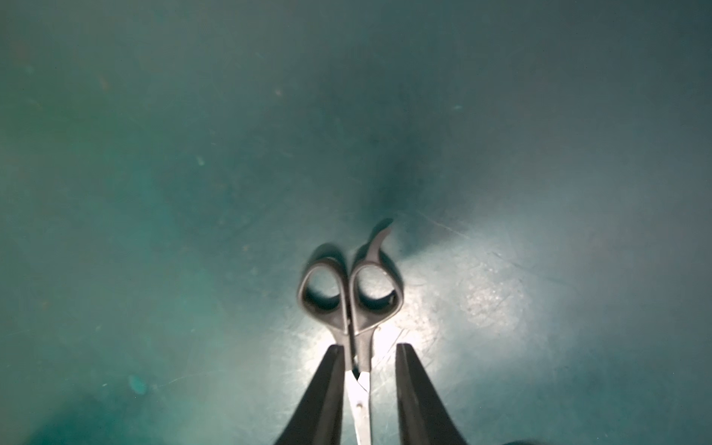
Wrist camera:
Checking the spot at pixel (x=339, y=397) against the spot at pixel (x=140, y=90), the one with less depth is the spot at pixel (x=339, y=397).
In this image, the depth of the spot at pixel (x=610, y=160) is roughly 109 mm.
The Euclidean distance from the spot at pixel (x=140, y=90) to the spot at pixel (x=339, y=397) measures 163 mm.
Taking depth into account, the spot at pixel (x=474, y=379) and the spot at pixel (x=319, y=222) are 118 mm apart.
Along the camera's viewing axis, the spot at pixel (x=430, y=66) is 108 mm out.
